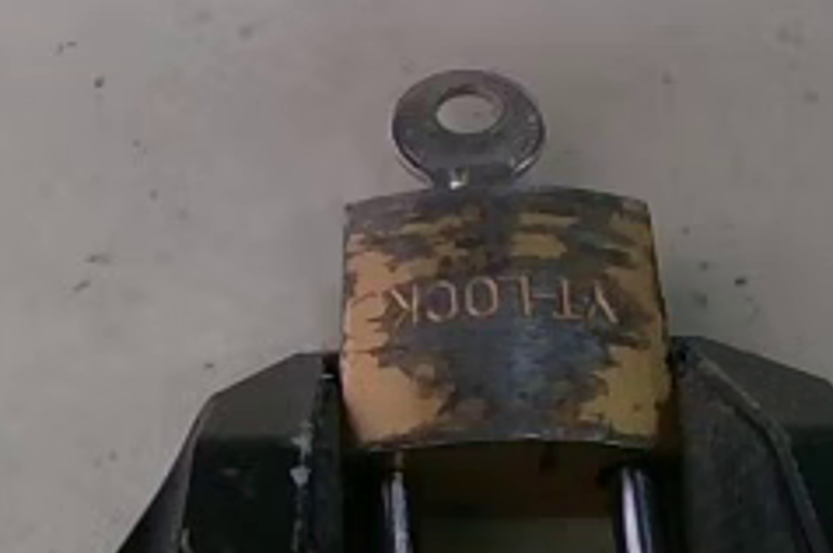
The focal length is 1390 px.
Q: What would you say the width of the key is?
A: 0.012 m
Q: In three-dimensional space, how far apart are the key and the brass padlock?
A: 0.023 m
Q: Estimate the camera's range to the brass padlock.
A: 0.092 m
